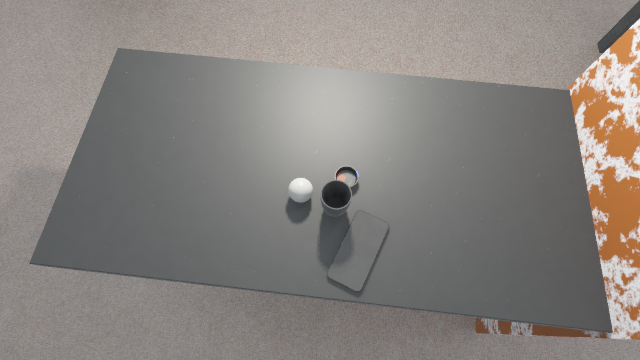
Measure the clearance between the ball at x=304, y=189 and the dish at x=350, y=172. 5.4 cm
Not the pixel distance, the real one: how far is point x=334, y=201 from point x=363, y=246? 11.6 cm
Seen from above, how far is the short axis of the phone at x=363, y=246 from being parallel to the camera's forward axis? 63 degrees
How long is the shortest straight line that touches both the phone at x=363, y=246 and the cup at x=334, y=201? 2.2 cm
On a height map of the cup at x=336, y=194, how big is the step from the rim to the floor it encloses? 8.0 cm
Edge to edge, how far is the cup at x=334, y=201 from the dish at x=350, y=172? 1.8 cm
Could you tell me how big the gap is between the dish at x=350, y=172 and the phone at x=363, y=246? 5.3 cm
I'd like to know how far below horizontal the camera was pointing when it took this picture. 68 degrees
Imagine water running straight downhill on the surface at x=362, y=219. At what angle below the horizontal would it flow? 0 degrees
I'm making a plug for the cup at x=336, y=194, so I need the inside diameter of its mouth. 5.8 cm
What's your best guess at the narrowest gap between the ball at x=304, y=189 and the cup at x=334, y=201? 2.4 cm
